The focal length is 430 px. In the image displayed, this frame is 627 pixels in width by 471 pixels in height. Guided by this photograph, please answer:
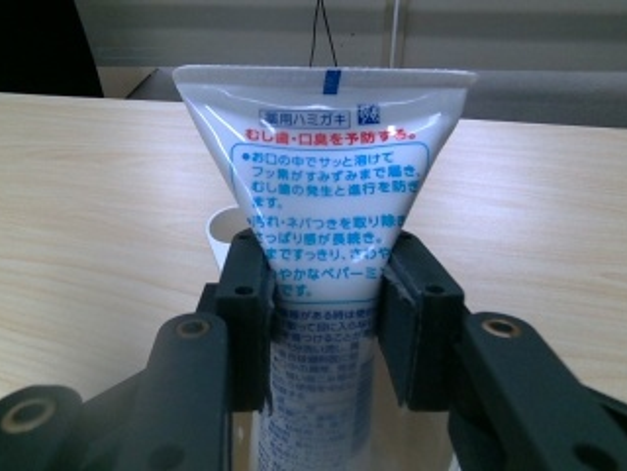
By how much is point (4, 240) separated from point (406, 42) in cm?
127.0

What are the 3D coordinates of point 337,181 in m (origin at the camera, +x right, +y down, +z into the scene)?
(0.005, -0.011, 0.087)

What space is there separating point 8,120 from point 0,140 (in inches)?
1.74

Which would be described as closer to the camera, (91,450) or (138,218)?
(91,450)

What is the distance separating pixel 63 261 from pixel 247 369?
0.26 m

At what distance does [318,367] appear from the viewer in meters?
0.09

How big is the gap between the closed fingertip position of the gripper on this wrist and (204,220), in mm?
212

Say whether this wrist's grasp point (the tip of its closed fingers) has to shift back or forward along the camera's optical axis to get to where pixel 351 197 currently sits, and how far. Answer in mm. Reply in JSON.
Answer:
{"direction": "back", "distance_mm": 25}

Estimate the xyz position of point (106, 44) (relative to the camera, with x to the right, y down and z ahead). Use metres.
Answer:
(-0.721, -0.668, 1.430)

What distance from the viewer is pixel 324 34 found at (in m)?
1.31

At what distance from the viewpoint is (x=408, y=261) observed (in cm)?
8.7

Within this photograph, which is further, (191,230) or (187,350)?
(191,230)

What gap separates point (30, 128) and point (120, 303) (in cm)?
28.3

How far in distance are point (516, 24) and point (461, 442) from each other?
1428mm

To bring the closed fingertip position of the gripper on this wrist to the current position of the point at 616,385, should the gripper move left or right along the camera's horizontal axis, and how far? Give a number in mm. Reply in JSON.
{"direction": "right", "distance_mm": 144}

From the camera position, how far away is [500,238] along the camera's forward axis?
0.28m

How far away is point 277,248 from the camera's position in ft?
0.29

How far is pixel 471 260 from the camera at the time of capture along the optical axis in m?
0.27

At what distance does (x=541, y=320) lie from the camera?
0.24m

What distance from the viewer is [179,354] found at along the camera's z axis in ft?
0.20

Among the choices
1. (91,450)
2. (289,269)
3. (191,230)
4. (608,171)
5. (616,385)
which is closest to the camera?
(91,450)

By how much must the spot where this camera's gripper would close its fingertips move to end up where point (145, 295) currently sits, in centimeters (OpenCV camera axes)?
(-10.6, 3.1, 14.8)

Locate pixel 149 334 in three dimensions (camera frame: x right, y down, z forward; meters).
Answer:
(-0.095, 0.057, 0.241)

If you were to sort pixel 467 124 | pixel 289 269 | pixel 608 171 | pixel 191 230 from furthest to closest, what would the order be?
pixel 467 124, pixel 608 171, pixel 191 230, pixel 289 269

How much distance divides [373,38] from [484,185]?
1.13m

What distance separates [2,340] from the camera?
0.787ft

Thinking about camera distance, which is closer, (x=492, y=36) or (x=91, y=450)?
(x=91, y=450)
